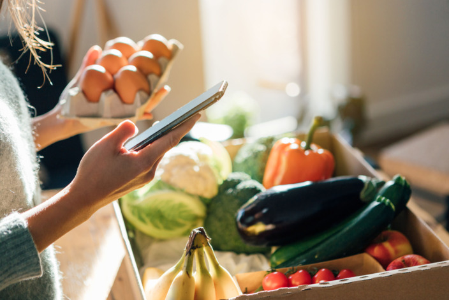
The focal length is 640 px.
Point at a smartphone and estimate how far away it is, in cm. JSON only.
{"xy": [176, 117], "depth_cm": 66.5}
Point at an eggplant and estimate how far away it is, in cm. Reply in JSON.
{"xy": [302, 209], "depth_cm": 82.1}
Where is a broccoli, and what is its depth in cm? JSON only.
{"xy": [228, 212], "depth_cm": 87.9}
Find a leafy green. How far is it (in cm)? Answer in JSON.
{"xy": [162, 210], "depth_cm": 89.1}
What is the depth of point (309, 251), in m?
0.793
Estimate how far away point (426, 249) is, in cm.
76.5
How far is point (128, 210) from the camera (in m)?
0.904
